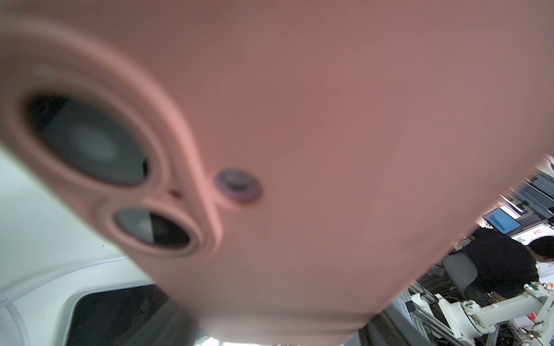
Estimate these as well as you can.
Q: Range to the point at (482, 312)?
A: In this image, the depth of the point at (482, 312) is roughly 77.7 cm.
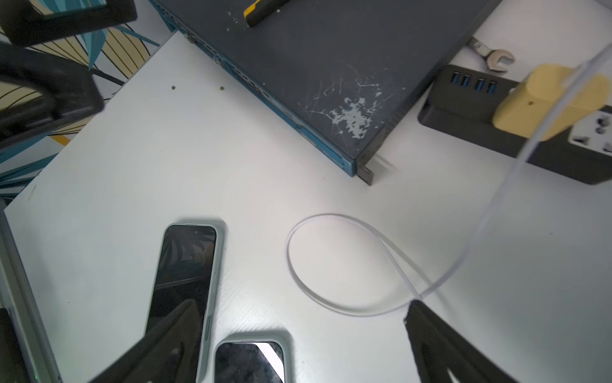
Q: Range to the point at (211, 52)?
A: In this image, the depth of the point at (211, 52) is roughly 30.5 cm.
